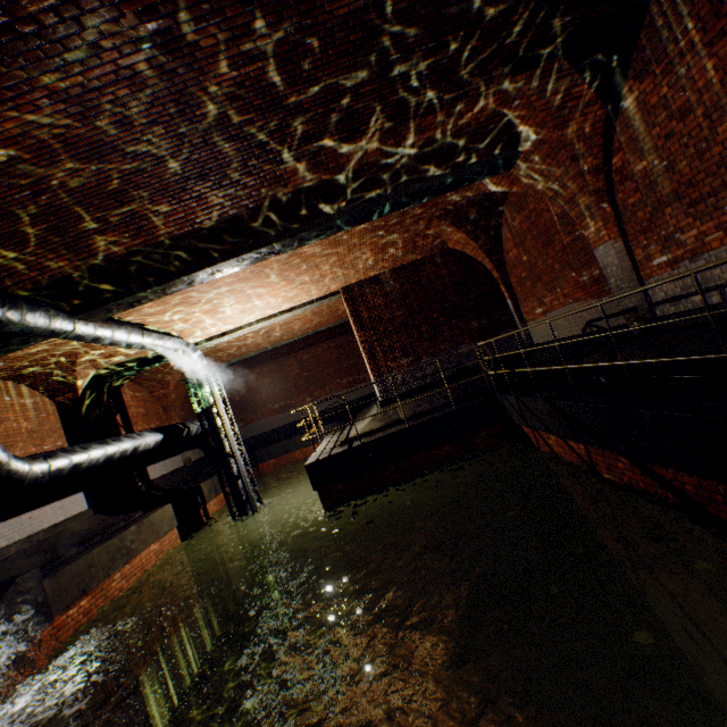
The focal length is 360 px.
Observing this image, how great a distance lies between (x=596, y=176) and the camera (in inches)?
252

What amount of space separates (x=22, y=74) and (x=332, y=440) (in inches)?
401

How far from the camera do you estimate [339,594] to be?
1198cm

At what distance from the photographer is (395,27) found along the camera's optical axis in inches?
150

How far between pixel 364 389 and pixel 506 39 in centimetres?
1775

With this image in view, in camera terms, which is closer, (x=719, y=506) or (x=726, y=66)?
(x=719, y=506)

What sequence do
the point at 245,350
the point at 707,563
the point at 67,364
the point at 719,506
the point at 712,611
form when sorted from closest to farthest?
the point at 707,563, the point at 719,506, the point at 712,611, the point at 67,364, the point at 245,350

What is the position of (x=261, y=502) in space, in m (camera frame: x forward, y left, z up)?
(11.65, 3.26, -4.46)

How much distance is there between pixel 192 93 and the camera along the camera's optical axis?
3717mm

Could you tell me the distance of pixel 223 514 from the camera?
13727mm

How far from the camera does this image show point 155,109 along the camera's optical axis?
3.74m

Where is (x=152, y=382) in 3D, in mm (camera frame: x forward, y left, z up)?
(15422, 8940, -795)

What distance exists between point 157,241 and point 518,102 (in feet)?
19.7

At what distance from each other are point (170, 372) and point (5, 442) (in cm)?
637

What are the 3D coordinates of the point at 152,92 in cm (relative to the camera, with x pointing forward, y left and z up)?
(353, 205, 263)

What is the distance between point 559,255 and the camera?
329 inches

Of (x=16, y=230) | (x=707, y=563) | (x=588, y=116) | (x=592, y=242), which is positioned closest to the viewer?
(x=707, y=563)

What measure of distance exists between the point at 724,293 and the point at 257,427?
66.5ft

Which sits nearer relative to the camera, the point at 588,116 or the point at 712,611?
the point at 712,611

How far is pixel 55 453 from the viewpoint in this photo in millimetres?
7562

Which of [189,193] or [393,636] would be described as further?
[393,636]

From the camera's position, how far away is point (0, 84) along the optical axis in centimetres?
291

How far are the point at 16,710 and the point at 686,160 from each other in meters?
12.8
